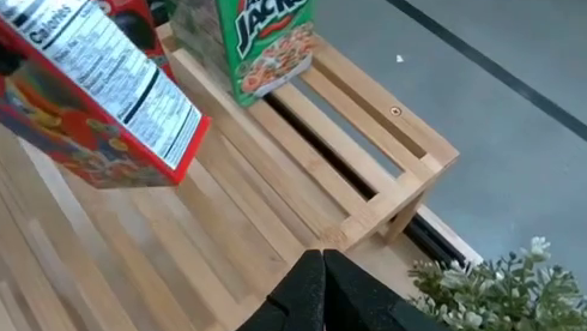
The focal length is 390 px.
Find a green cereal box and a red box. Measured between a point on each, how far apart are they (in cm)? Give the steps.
Green cereal box: at (240, 22), depth ~ 23.5 cm
Red box: at (88, 100), depth ~ 15.0 cm
Offset across the image ~ 8.4 cm
Depth offset = 23.5 - 15.0 = 8.5 cm
Straight-line distance = sqrt(offset across the image**2 + depth offset**2) = sqrt(8.4**2 + 8.5**2) = 12.0 cm
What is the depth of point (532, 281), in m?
0.213
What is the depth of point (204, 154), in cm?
28.0
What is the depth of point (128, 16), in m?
0.223
